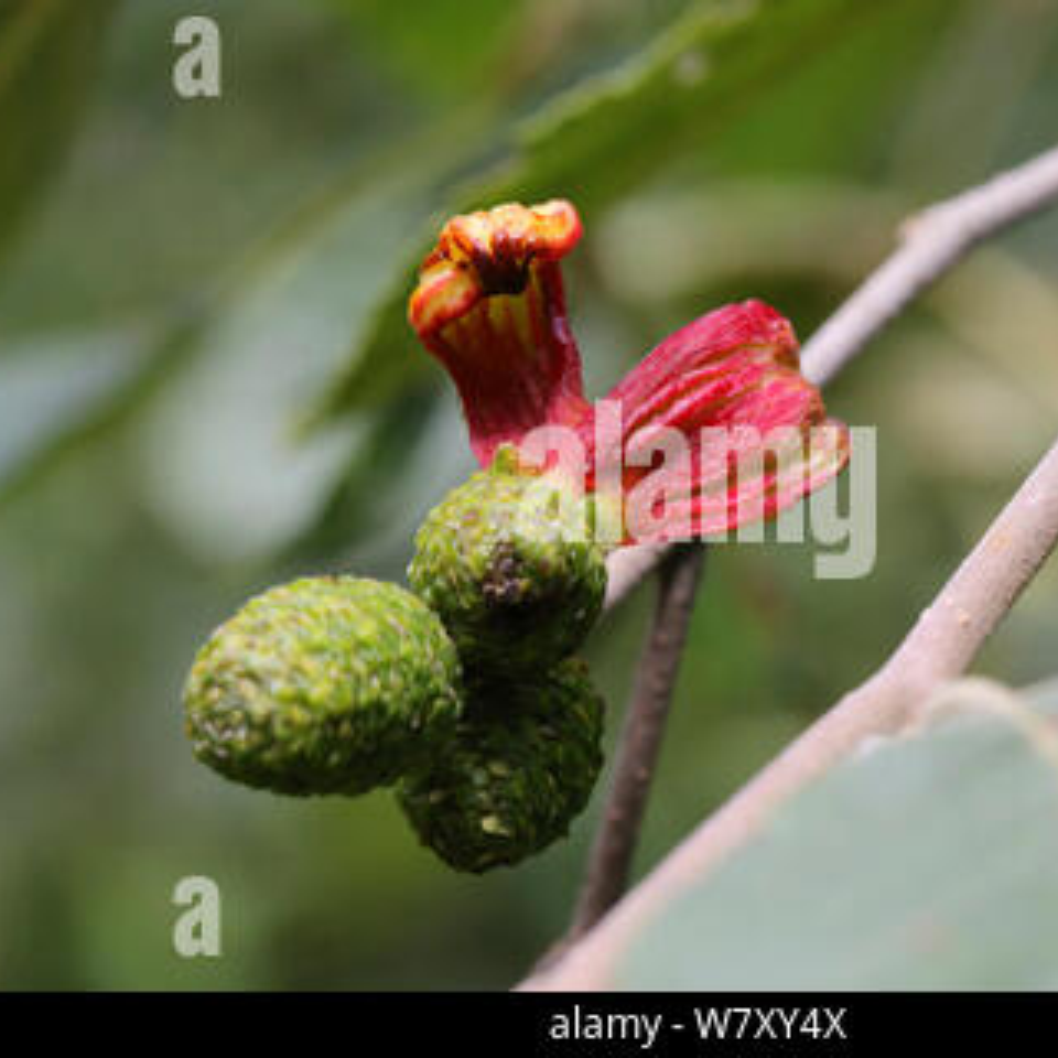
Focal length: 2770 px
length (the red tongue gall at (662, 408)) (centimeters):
2.6
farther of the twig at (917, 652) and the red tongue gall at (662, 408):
red tongue gall
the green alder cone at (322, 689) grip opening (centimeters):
1.1
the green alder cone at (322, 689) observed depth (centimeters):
14.1
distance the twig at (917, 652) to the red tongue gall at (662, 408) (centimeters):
2.8
